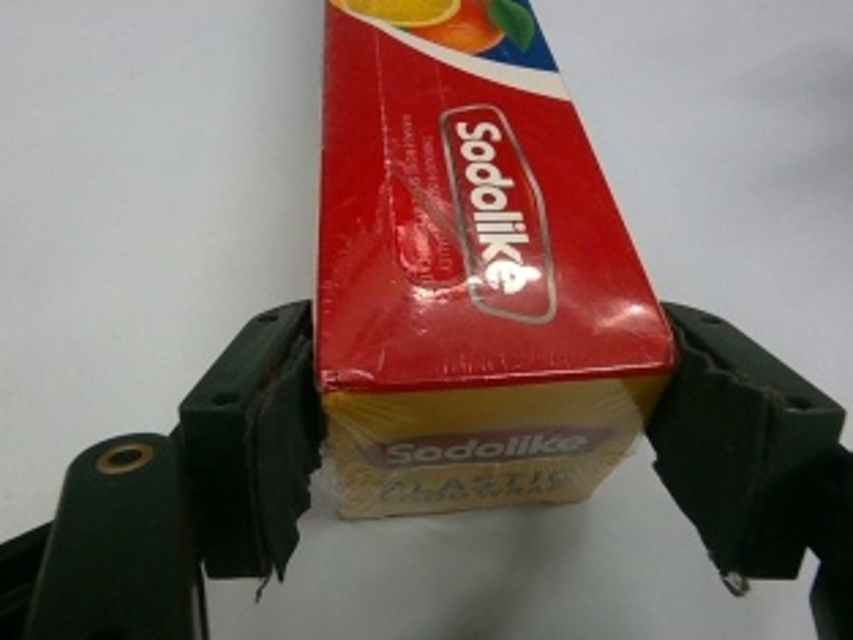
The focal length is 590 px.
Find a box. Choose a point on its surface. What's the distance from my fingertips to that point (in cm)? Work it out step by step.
Where the fingertips would meet: pixel (478, 366), depth ≈ 11.4 cm
Box: pixel (497, 360), depth ≈ 7.6 cm
Forward = object depth − fingertip depth = 7.6 − 11.4 = -3.8 cm
Right of the fingertips ≈ -0.1 cm
Down from the fingertips ≈ -0.3 cm
Distance = √(forward² + right² + down²) = √((-3.8)² + (-0.1)² + (-0.3)²) = 3.8 cm
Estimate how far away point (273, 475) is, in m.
0.073
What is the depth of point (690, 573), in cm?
12.0
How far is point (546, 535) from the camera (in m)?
0.124
